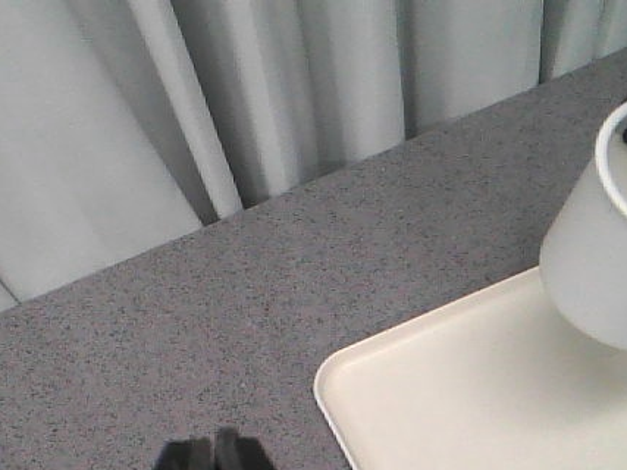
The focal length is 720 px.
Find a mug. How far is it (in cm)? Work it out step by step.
Position in the image: (610, 256)
Edge pixels: (609, 115), (609, 344)
Span in pixels = 344 - 115 = 229 px
Real span ≈ 10.5 cm
Depth = focal length · real span / span in pixels = 720 · 10.5 / 229 = 33.0 cm
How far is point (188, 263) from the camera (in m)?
0.664
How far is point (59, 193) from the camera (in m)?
0.619
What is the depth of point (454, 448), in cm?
48.4
